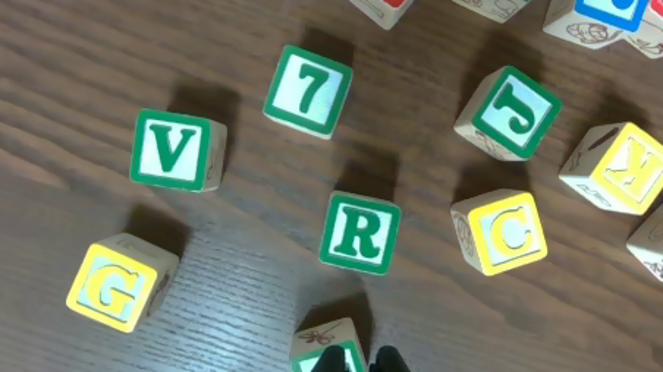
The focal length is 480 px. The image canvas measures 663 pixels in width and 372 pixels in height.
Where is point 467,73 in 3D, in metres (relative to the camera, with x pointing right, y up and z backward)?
(0.065, 0.053, -0.225)

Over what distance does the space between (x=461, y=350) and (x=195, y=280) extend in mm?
134

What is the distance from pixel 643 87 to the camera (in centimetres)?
22.5

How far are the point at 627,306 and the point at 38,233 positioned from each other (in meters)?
0.289

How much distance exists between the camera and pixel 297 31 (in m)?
0.224

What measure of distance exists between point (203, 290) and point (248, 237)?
34mm

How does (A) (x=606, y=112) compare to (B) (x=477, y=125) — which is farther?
(A) (x=606, y=112)

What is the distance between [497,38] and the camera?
0.224 metres

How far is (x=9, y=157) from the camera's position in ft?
0.743

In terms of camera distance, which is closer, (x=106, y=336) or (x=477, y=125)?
(x=477, y=125)

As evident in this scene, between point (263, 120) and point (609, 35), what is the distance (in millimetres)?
159

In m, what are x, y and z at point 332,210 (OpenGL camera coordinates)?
(0.001, -0.010, -0.198)

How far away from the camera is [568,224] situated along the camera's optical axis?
22.8cm

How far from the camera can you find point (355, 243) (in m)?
0.198

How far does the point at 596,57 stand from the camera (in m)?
0.225

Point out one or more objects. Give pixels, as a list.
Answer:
- green block (327,340)

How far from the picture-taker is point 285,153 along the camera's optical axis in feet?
0.744

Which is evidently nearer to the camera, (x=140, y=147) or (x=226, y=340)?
(x=140, y=147)
